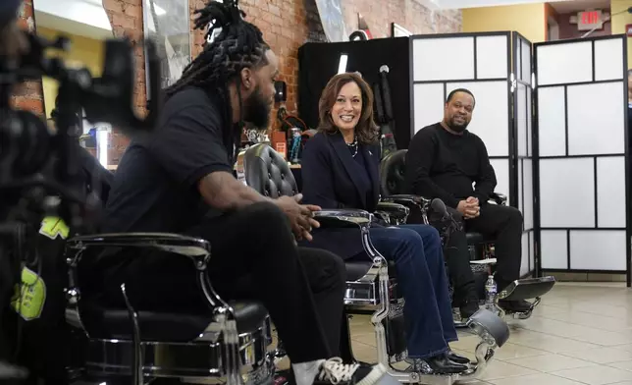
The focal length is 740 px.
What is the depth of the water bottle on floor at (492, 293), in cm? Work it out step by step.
Edges: (490, 274), (491, 311)
Actual size ≈ 20.1 cm
Apparent size = √((491 − 490)² + (311 − 274)²) = 37 px
Depth = focal length × actual size ÷ apparent size = 740 × 20.1 ÷ 37 = 402.0 cm
